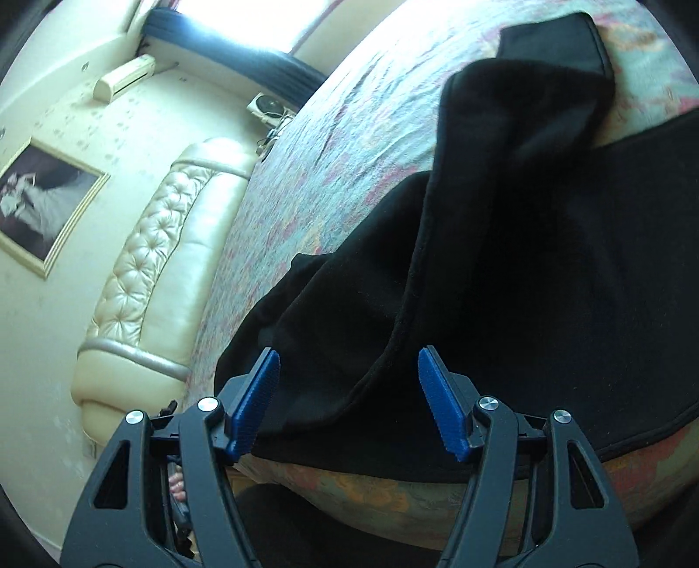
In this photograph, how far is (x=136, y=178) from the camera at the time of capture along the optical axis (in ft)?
4.54

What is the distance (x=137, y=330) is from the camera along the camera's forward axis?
3.087 feet

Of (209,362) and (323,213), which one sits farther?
(209,362)

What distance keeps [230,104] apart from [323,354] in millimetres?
3233

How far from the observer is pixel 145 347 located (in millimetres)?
929

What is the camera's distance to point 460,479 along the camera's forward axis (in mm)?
114

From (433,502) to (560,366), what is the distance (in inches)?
4.55

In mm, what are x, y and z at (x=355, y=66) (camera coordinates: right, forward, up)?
(22, 801, 865)

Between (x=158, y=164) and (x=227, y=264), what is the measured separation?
137.7cm

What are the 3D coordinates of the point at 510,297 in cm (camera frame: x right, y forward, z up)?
(9.5, 13.7, -0.8)

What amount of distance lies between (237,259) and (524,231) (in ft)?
3.06

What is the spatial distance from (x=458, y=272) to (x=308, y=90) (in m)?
3.12

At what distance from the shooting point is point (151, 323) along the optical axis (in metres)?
0.99

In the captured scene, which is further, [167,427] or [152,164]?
[152,164]

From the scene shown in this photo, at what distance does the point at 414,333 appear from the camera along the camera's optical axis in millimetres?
147

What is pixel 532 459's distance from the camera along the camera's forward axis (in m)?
0.05

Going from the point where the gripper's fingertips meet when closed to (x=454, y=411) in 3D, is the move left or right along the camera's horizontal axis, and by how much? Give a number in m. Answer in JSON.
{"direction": "right", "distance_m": 0.031}

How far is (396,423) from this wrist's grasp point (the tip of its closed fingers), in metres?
0.08

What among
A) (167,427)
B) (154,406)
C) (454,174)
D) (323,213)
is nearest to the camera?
(167,427)

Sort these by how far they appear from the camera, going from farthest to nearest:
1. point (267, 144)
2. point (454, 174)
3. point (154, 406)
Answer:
point (267, 144) > point (154, 406) > point (454, 174)

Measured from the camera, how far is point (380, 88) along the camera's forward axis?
45.1 centimetres

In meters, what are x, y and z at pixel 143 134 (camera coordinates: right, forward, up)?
(-1.788, 1.504, 1.294)

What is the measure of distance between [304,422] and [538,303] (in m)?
0.21

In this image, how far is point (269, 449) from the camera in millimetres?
263

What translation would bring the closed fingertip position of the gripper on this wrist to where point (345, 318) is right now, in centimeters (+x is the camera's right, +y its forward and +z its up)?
(-0.5, 9.2, 0.7)

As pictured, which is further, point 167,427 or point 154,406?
point 154,406

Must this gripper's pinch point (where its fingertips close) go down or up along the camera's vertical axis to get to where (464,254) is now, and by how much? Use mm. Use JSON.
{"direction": "up", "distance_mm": 53}
